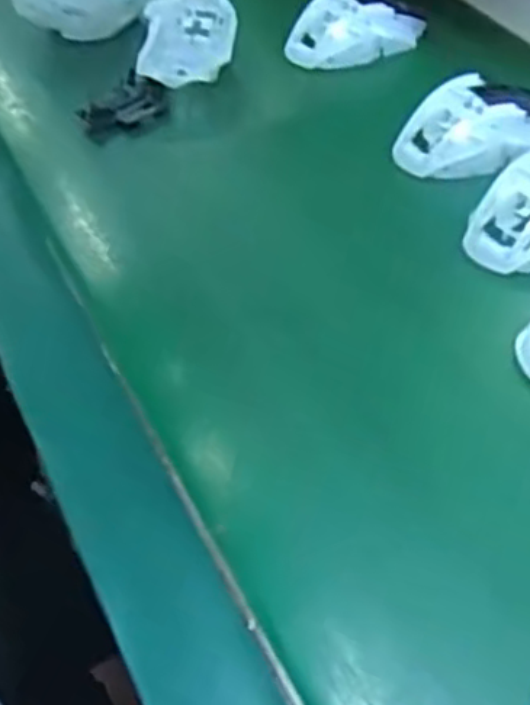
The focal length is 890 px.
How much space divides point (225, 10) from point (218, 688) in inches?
20.81

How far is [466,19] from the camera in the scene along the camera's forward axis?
715 millimetres

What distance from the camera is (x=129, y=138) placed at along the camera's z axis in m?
0.646

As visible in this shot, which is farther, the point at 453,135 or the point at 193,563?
the point at 453,135

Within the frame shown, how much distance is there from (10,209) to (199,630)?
1.076 ft

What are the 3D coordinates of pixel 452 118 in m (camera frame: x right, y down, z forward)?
(0.121, -0.151, 0.574)

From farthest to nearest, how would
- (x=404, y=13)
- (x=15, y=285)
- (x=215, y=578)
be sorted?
(x=404, y=13)
(x=15, y=285)
(x=215, y=578)

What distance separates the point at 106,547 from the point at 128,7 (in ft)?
1.677

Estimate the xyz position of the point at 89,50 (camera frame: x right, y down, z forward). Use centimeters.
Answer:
(-14.6, -25.1, 75.0)

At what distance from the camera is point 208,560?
396 mm

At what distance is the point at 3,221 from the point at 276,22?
0.273m

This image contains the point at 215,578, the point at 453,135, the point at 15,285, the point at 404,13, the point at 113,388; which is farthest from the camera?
the point at 404,13

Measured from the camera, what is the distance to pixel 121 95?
665 mm

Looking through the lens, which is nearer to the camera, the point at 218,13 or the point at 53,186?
the point at 53,186

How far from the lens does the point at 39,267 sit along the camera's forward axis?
0.535m

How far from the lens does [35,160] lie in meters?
0.638

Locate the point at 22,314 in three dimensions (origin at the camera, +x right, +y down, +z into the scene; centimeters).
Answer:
(-13.5, -2.1, 49.9)

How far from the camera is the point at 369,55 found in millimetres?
686

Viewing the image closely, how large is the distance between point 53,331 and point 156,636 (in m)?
0.192

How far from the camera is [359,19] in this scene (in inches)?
26.87

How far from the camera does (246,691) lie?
35.0cm

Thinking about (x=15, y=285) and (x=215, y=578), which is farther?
(x=15, y=285)

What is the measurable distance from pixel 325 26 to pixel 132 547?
456 mm
